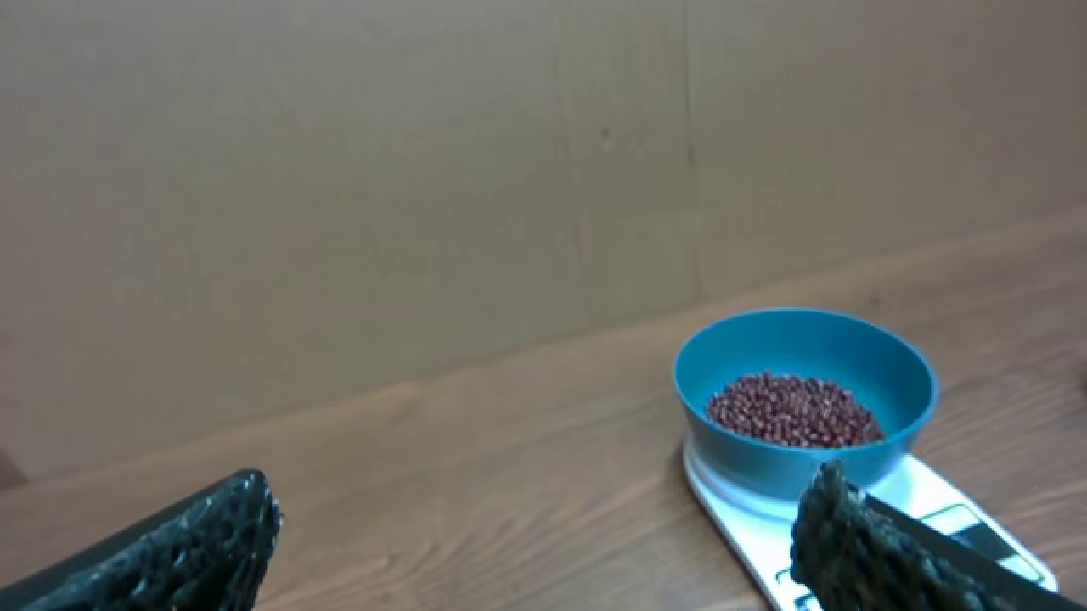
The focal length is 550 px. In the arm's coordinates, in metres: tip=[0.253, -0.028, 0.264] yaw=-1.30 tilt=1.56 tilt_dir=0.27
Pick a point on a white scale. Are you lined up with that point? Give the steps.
White scale: at (753, 516)
Going straight down, the gripper lands: below the image
Gap right in the image ~ 0.104 m
Gap up in the image ~ 0.203 m
Image right, in the arm's axes = (cos(yaw), sin(yaw)) = (cos(-1.30), sin(-1.30)) = (0.267, -0.964)
Image up, in the arm's axes = (-sin(yaw), cos(yaw)) = (0.964, 0.267)
Move = gap right * image right + gap up * image up = 0.104 * (0.267, -0.964) + 0.203 * (0.964, 0.267) = (0.223, -0.046) m
New position = tip + move = (0.253, -0.028) + (0.223, -0.046) = (0.476, -0.074) m
Length of the move = sqrt(0.223**2 + (-0.046)**2) = 0.228 m
Lined up (within 0.02 m)? 0.228 >= 0.02, so no
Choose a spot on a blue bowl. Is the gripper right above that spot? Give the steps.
Blue bowl: at (805, 341)
Going straight down, the gripper lands: below the image
Gap right in the image ~ 0.186 m
Gap up in the image ~ 0.323 m
Image right, in the arm's axes = (cos(yaw), sin(yaw)) = (cos(-1.30), sin(-1.30)) = (0.267, -0.964)
Image up, in the arm's axes = (-sin(yaw), cos(yaw)) = (0.964, 0.267)
Move = gap right * image right + gap up * image up = 0.186 * (0.267, -0.964) + 0.323 * (0.964, 0.267) = (0.361, -0.093) m
New position = tip + move = (0.253, -0.028) + (0.361, -0.093) = (0.614, -0.121) m
Length of the move = sqrt(0.361**2 + (-0.093)**2) = 0.373 m
Lined up (within 0.02 m)? 0.373 >= 0.02, so no
